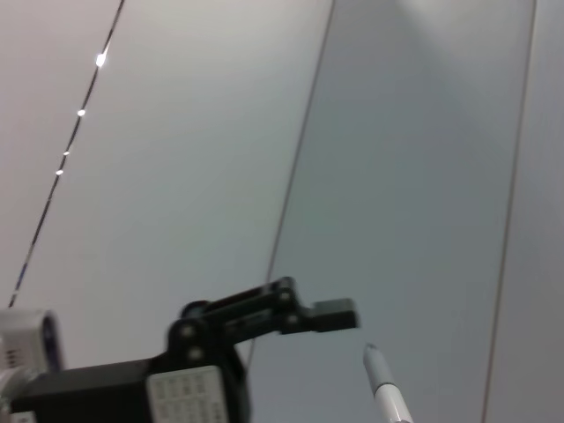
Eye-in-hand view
| true distance point (x=470, y=204) to point (x=97, y=217) | 50.3 cm |
| point (x=472, y=162) distance from point (x=187, y=174) | 43.0 cm |
| depth of point (x=97, y=217) | 76.3 cm |
| point (x=448, y=285) distance to camera | 61.1 cm |
| closest to lens, point (x=472, y=162) or point (x=187, y=174) | point (x=472, y=162) |
| camera range to point (x=509, y=170) | 60.3 cm |
| depth reading for point (x=491, y=230) | 59.5 cm |
